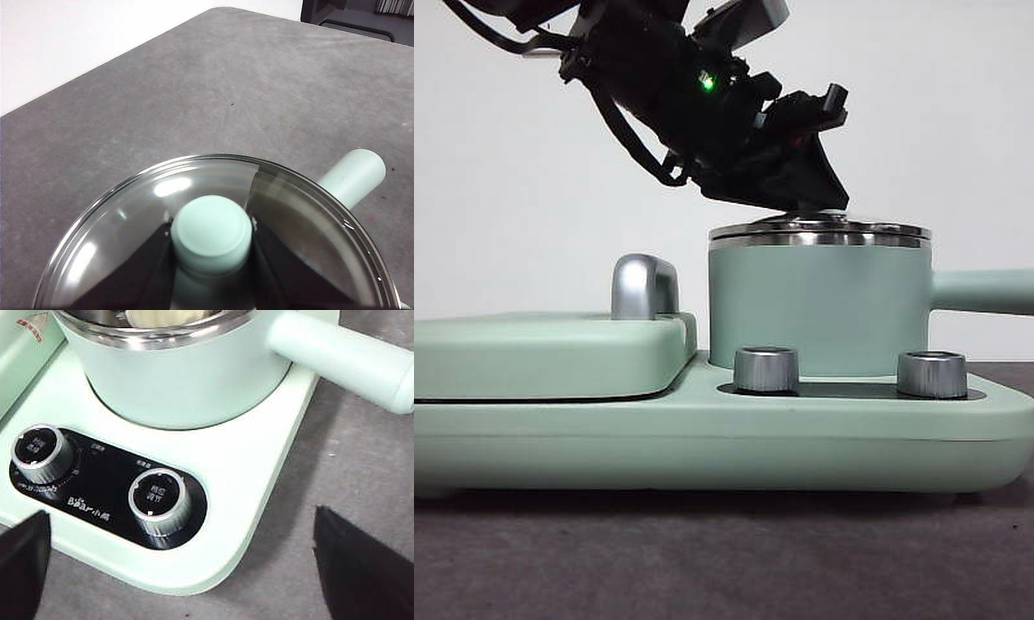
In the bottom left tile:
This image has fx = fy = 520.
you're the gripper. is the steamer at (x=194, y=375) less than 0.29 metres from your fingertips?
Yes

